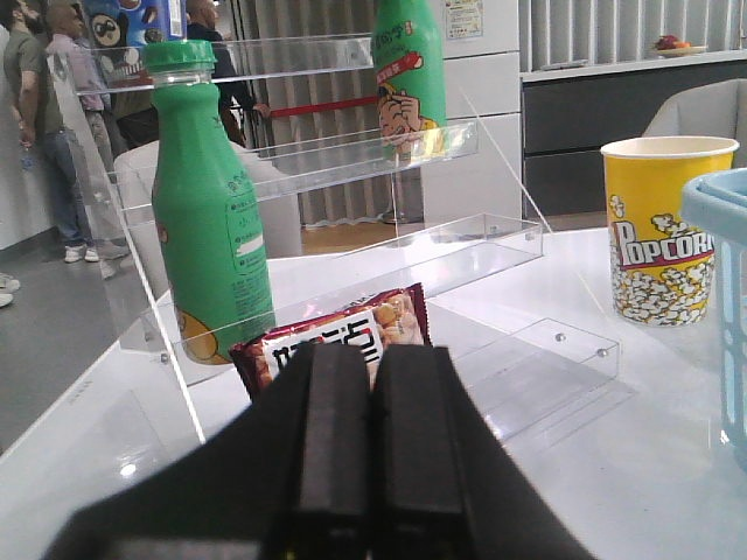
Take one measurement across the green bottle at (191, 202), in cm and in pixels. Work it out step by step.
Real span: about 6.3 cm
Edge pixels: (153, 210), (253, 190)
Apparent span = sqrt((253 - 153)^2 + (210 - 190)^2) = 102 px
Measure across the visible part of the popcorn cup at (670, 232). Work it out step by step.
Real span: about 19.2 cm
Edge pixels: (670, 137), (670, 326)
Apparent span = 326 - 137 = 189 px
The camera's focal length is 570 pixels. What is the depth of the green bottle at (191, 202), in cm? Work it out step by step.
Depth = focal length * real span / apparent span = 570 * 6.3 / 102 = 35.2 cm
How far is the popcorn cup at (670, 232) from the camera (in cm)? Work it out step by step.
Depth = focal length * real span / apparent span = 570 * 19.2 / 189 = 57.9 cm
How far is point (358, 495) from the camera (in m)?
0.07
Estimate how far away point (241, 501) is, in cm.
6.5
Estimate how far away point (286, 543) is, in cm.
6.8
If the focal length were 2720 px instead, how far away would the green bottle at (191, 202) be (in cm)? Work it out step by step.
Depth = focal length * real span / apparent span = 2720 * 6.3 / 102 = 168.0 cm
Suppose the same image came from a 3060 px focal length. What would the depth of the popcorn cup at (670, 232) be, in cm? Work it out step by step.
Depth = focal length * real span / apparent span = 3060 * 19.2 / 189 = 310.9 cm
